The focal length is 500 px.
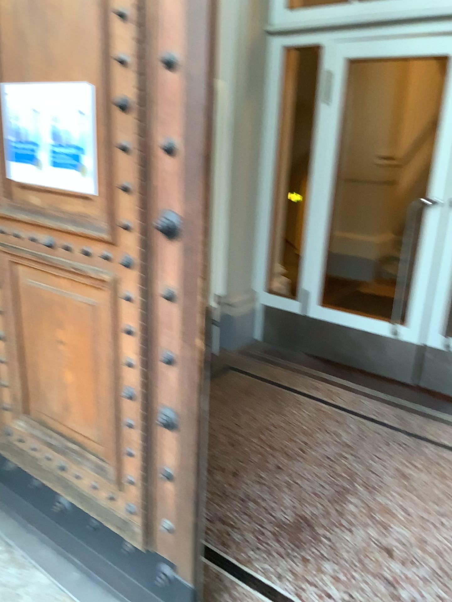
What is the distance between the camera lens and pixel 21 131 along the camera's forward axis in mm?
1608

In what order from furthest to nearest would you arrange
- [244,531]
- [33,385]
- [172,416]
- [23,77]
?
[244,531] → [33,385] → [23,77] → [172,416]

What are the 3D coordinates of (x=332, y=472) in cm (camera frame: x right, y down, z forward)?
(53, 88, 247)

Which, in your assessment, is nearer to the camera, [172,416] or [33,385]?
[172,416]

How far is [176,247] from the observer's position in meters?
1.29

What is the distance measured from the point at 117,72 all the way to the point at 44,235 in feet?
1.98

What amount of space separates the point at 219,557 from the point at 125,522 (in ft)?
1.56

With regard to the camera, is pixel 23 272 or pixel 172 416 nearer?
pixel 172 416

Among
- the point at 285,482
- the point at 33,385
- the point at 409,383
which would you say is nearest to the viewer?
the point at 33,385

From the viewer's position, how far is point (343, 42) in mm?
3176

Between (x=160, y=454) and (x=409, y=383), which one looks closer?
(x=160, y=454)

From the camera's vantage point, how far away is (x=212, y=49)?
1107mm

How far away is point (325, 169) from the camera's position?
349 centimetres

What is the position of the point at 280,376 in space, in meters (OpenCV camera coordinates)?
(0.38, 0.57, 3.48)

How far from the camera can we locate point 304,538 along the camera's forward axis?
2053 millimetres

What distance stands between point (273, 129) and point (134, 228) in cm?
260

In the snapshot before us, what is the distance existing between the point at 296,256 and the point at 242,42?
1.55 metres

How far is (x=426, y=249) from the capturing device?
10.4 feet

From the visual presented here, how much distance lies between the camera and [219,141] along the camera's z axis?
11.2 feet

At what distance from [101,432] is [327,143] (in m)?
2.55

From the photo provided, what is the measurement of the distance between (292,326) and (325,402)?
841mm

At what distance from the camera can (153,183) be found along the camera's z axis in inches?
49.5

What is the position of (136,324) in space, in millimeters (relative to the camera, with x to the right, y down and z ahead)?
(-252, 86, 1425)
